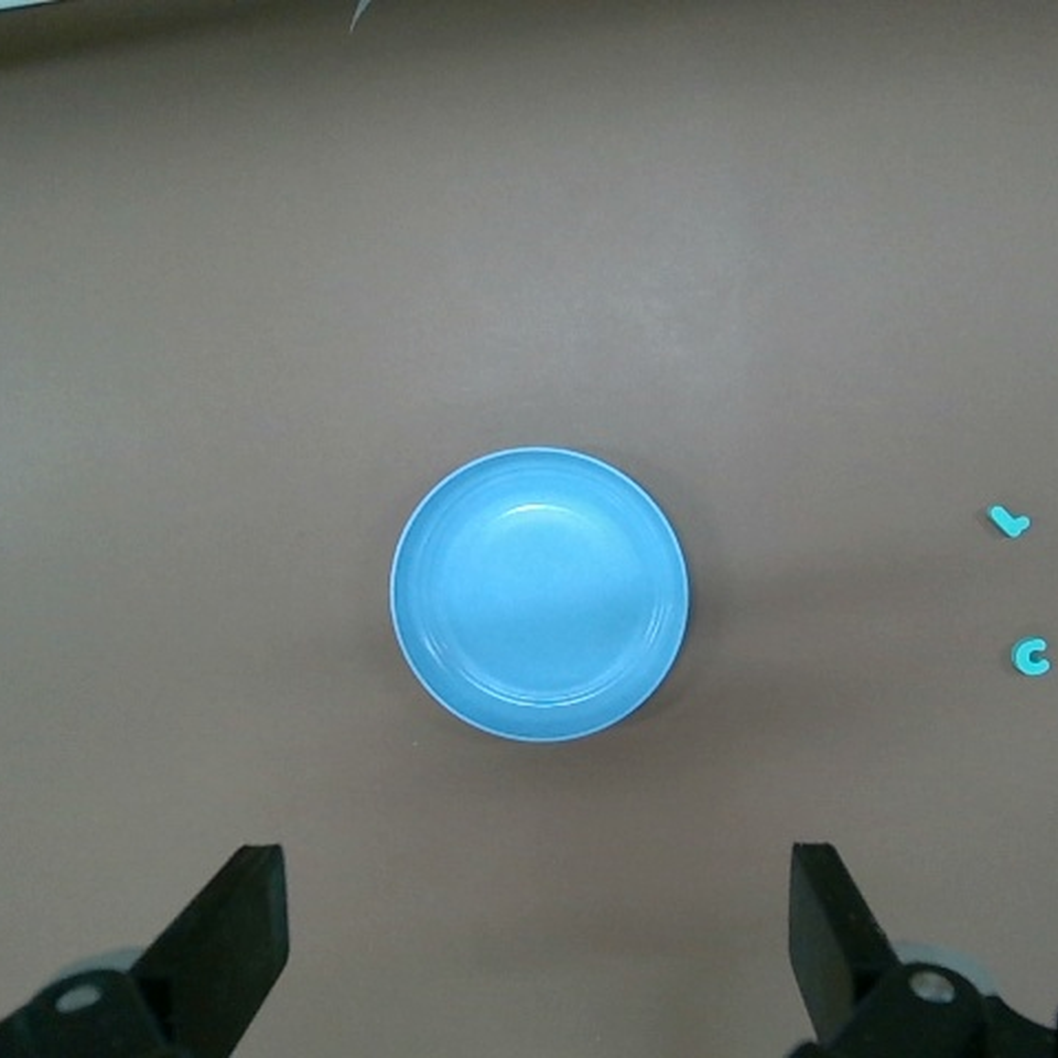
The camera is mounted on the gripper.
Is the breadth of the blue plate smaller than 13 inches? Answer in JSON.
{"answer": true}

What's the distance from my viewpoint to the blue plate? In inches, please. Answer in JSON.
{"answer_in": 22.9}

